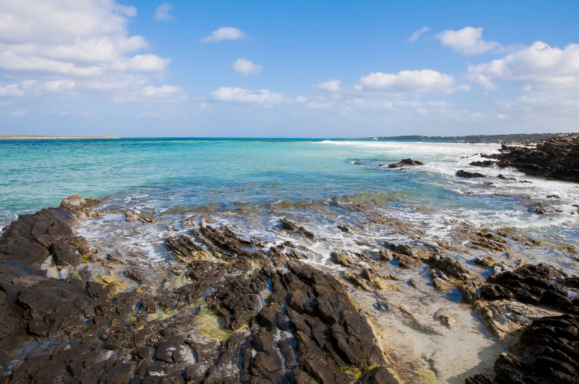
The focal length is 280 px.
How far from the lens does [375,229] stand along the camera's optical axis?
11242 millimetres

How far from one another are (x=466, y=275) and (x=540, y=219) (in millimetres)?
8118

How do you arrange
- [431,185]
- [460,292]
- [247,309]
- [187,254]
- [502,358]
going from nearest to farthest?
[502,358] < [247,309] < [460,292] < [187,254] < [431,185]

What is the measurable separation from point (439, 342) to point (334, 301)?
202 cm

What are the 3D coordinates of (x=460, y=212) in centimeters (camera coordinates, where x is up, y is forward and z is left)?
(-102, 1363, -833)

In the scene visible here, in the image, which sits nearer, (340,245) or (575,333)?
(575,333)

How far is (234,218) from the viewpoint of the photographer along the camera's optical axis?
12602mm

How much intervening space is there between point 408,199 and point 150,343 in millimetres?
15089

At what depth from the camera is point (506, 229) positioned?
36.9 ft

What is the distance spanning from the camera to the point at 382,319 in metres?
5.76

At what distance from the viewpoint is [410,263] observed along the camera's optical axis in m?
8.27

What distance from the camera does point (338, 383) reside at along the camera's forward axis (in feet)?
13.4

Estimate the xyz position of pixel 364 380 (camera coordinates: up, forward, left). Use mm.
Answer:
(-2841, 4199, -1127)

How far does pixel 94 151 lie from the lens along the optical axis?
161 ft

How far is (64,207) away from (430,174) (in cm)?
2707

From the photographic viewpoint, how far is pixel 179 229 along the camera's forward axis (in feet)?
35.6

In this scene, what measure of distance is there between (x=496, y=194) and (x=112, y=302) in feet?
67.7

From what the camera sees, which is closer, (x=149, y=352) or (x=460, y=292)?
(x=149, y=352)

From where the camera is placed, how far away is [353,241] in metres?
9.95

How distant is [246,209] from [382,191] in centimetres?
943

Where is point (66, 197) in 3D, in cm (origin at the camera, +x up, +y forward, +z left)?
(-29, 1498, 1196)

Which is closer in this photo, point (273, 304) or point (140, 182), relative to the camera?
point (273, 304)

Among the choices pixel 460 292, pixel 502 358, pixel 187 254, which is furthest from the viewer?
pixel 187 254
